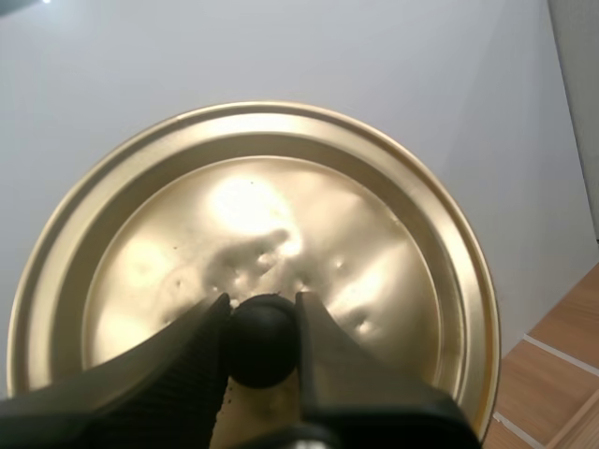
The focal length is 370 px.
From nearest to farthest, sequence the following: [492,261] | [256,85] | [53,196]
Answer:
[53,196] < [256,85] < [492,261]

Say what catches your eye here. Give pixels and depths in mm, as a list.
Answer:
- lid (254,215): 153 mm

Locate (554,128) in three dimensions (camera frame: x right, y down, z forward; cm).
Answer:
(42.9, -16.4, 62.2)

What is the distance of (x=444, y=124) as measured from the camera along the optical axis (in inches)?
20.46

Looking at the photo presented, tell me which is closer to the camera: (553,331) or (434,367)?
(434,367)

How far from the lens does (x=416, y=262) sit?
0.155 metres

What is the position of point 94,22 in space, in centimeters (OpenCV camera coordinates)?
(-19.0, -18.0, 32.2)

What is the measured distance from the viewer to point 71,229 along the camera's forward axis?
0.140 m

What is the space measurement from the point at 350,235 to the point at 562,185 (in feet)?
2.225

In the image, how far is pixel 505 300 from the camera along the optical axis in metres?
0.647

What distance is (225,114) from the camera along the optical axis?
0.154 metres

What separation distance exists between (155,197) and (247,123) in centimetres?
5.0

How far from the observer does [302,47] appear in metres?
0.411

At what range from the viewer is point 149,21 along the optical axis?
0.342 meters

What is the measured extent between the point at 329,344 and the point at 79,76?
1.166 ft

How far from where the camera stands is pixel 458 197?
55.6 cm

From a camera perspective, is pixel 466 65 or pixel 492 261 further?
pixel 492 261

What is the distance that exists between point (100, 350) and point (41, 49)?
29.9 cm
